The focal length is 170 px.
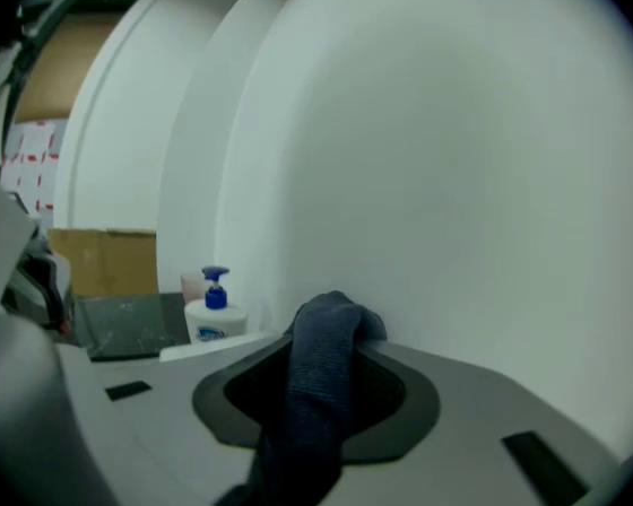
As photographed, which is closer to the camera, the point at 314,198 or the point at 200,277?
the point at 314,198

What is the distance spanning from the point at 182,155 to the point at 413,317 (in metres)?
0.70

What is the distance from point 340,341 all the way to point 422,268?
72 mm

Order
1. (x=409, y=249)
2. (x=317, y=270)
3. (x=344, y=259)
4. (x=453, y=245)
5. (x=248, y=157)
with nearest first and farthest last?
(x=453, y=245), (x=409, y=249), (x=344, y=259), (x=317, y=270), (x=248, y=157)

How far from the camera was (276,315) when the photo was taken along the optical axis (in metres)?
0.24

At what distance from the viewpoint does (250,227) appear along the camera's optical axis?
0.32m

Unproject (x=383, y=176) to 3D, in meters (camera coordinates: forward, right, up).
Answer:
(0.125, 0.054, 0.061)

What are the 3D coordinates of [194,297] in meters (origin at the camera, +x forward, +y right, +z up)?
(0.395, -0.328, -0.121)

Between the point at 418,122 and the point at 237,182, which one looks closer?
the point at 418,122

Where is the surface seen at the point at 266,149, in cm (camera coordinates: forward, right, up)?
(28.4, -9.4, 19.4)

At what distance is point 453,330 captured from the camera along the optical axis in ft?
0.28

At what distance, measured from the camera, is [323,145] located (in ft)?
0.57

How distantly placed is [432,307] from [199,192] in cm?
66.1

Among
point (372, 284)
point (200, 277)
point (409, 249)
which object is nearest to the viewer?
point (409, 249)

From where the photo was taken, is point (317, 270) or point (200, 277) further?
point (200, 277)

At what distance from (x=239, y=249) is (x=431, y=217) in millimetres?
368

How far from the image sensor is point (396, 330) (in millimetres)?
115

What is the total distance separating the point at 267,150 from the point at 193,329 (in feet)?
1.05

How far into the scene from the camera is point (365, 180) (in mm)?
137

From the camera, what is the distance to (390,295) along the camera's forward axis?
120 mm

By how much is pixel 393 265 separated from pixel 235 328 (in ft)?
0.71

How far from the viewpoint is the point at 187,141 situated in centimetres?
42.1

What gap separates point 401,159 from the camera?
0.11 meters
